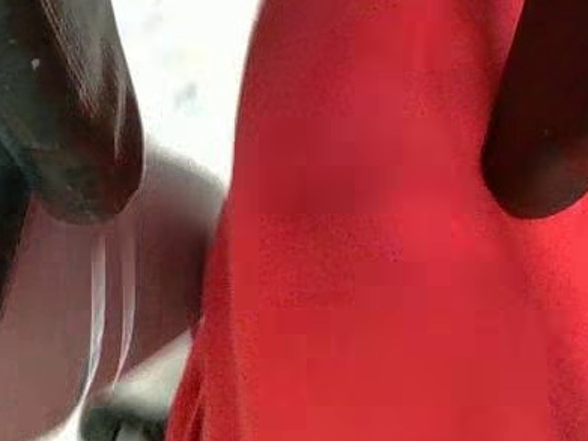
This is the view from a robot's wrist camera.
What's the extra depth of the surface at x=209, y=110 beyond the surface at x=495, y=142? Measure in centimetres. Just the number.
56.2

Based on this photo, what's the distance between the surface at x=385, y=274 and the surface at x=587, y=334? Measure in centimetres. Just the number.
3.3

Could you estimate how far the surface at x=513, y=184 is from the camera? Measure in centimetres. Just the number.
8.6

